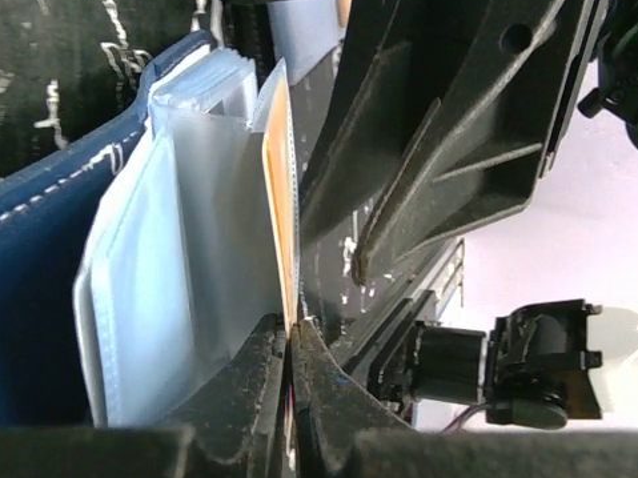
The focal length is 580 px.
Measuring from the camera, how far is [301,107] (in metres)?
0.263

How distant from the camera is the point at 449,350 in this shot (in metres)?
0.463

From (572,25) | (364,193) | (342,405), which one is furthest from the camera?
(364,193)

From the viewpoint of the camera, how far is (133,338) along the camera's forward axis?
0.113m

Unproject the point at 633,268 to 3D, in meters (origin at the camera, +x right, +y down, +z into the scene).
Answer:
(0.372, 0.035, 0.691)

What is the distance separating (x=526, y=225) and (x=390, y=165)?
0.559m

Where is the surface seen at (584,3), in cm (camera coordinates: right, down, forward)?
(7.7, -6.8, 17.2)

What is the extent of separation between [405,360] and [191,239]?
0.354 m

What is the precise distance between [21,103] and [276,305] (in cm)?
7.4

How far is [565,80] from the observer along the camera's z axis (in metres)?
0.187

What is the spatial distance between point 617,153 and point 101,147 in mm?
674

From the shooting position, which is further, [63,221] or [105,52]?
[105,52]

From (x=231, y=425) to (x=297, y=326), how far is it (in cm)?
5.8

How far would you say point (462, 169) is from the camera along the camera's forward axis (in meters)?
0.182

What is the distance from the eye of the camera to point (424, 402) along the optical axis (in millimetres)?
524

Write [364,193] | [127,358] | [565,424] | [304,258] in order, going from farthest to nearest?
[565,424] > [304,258] > [364,193] > [127,358]

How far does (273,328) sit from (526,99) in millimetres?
119

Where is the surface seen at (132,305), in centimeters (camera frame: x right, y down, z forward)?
(-3.7, 1.3, 11.2)

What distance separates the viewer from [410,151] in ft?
0.553

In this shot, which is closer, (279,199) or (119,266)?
(119,266)

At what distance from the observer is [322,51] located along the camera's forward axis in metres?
0.266

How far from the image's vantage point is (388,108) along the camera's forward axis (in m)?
0.197

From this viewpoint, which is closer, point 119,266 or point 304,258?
point 119,266
